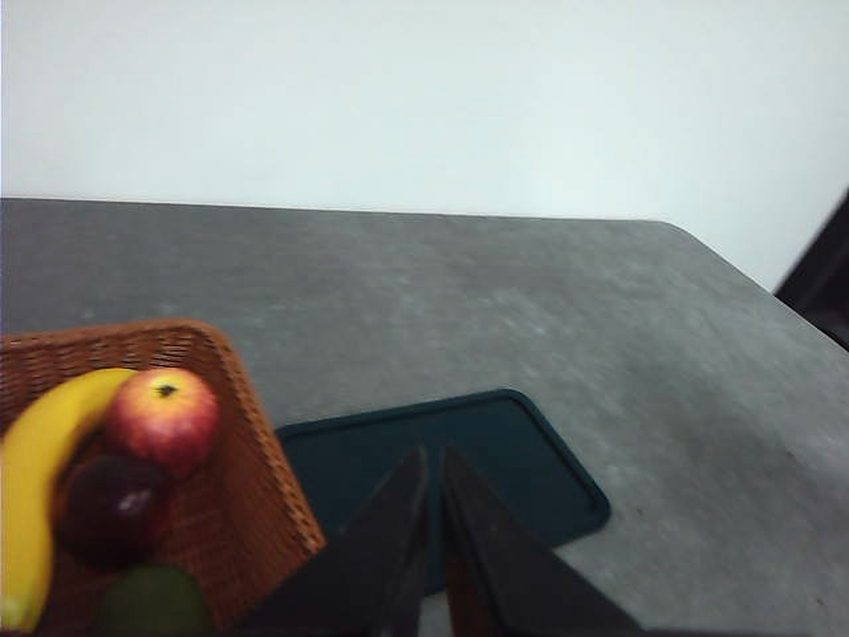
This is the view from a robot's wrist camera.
[request] Check whether the basket near (246, 527) lies right of the TCP. (yes/no)
[reply] no
[request] how far sideways is the dark tray near (340, 457) from the tool tip
(Unit: centimeters)
[reply] left by 7.8 centimetres
[request] Work out how far the gripper fingertips are from the yellow banana near (40, 443). (Unit: centimeters)
[reply] 34.5 centimetres
[request] wrist cam: the basket near (246, 527) above or below the jaws' center line, how far
(Unit: centimeters)
[reply] down by 19.3 centimetres
[request] Along the approach direction, how far must the gripper still advance to reach the basket near (246, 527)? (Unit: centimeters)
[reply] 21.5 centimetres
